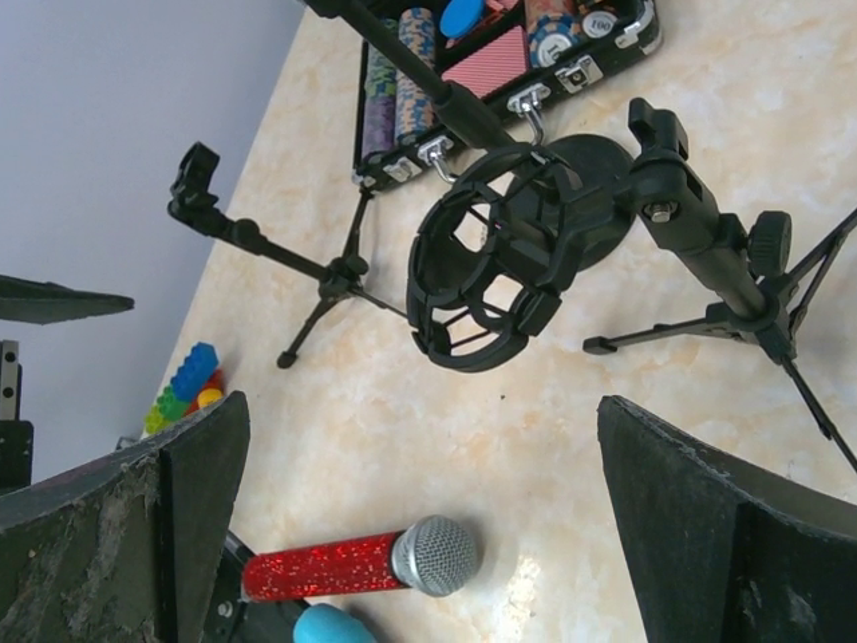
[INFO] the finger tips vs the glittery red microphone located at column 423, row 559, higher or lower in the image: Higher
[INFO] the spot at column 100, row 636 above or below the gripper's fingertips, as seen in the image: Below
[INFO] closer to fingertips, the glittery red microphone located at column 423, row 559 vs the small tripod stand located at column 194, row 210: The glittery red microphone
